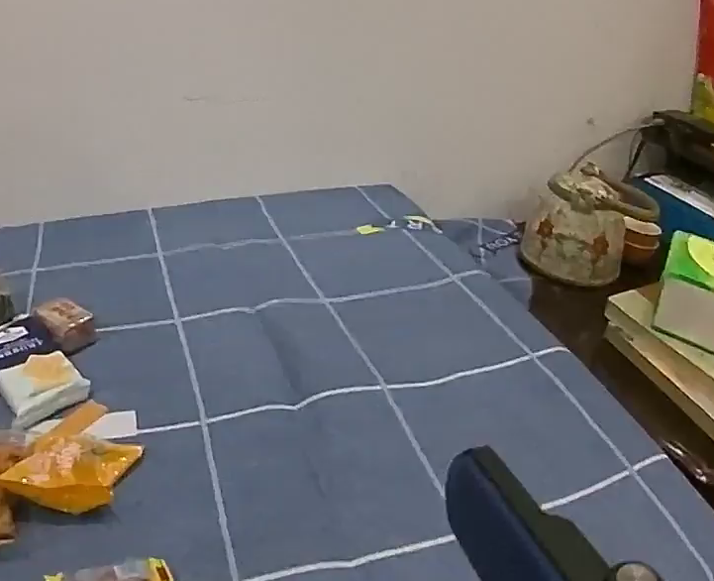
<question>farther from camera: the surface at (550, 100) than the surface at (655, 205)? Return a boolean.</question>
<answer>True</answer>
<question>Which object, the surface at (52, 56) or the surface at (603, 219), has more distance to the camera?</question>
<answer>The surface at (603, 219)</answer>
<question>Guess how far the surface at (260, 40) is from the lens. [inches] Roughly is fine.</question>
<answer>25 inches</answer>
